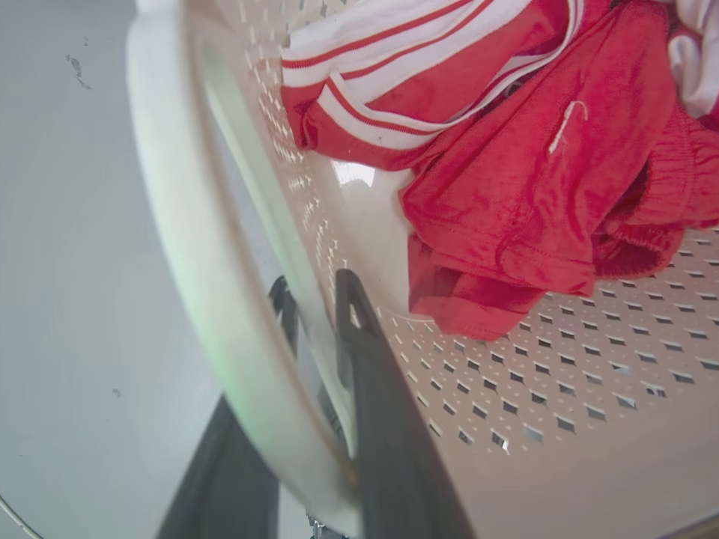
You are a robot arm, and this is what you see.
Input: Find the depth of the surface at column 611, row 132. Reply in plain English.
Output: In camera coordinates, the surface at column 611, row 132 has a depth of 20.0 centimetres.
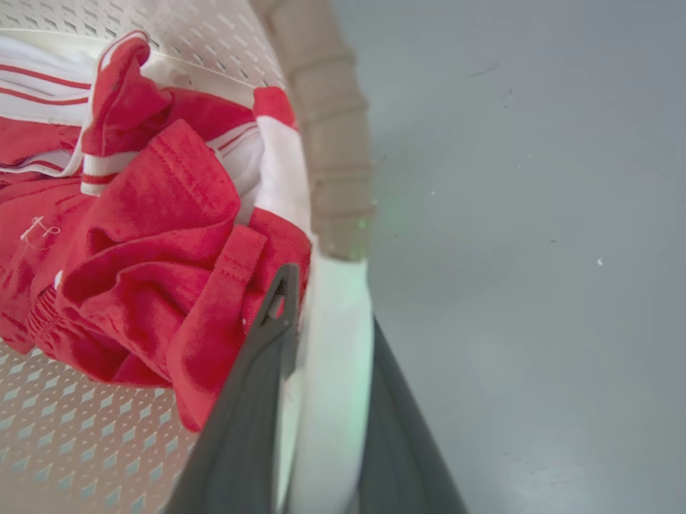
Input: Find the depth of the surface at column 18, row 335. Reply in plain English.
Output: In camera coordinates, the surface at column 18, row 335 has a depth of 17.4 centimetres.
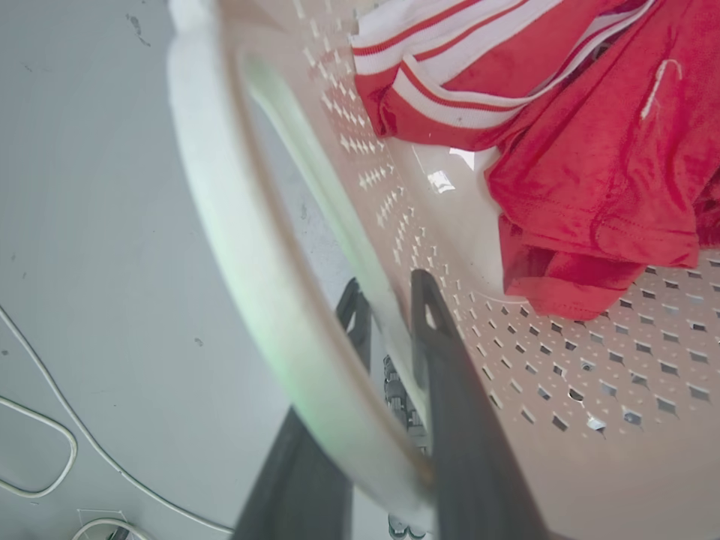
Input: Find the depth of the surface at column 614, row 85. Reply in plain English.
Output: In camera coordinates, the surface at column 614, row 85 has a depth of 18.9 centimetres.
